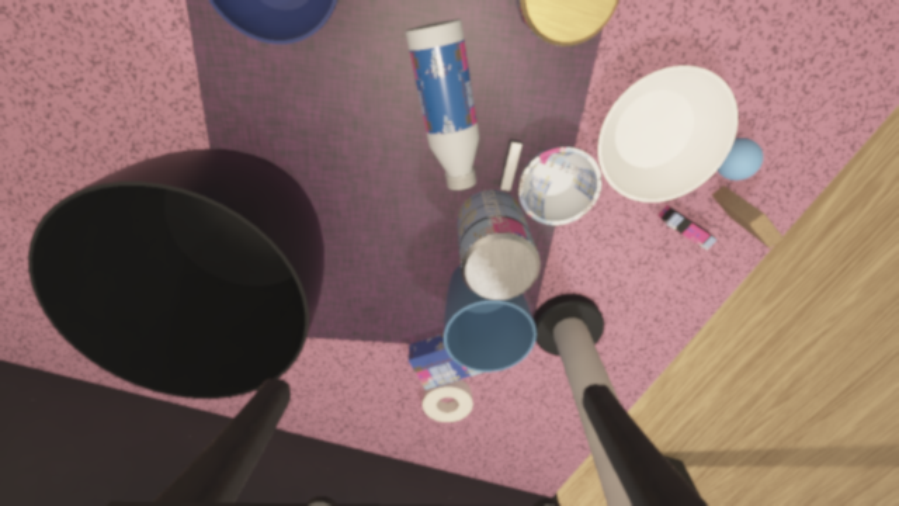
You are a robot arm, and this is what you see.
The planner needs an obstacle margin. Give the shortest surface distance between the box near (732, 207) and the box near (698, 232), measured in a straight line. 2.7 centimeters
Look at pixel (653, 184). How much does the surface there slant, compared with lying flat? 52 deg
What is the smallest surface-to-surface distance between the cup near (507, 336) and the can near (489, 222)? 0.4 centimeters
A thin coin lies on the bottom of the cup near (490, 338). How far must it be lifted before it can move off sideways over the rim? 9.3 centimeters
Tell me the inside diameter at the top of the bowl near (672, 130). 12.7 centimeters
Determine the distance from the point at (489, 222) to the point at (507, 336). 16.5 centimeters
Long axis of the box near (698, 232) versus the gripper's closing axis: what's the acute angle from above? 30 deg
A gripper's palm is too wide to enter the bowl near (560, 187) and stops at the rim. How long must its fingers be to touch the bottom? 3.3 centimeters
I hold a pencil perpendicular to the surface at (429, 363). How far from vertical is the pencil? 1 deg
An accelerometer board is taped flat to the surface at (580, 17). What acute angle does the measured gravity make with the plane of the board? 90 deg
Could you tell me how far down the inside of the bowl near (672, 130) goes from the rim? 3.1 centimeters
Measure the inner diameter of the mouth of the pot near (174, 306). 21.2 centimeters
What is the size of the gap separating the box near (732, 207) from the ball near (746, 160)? 1.6 centimeters
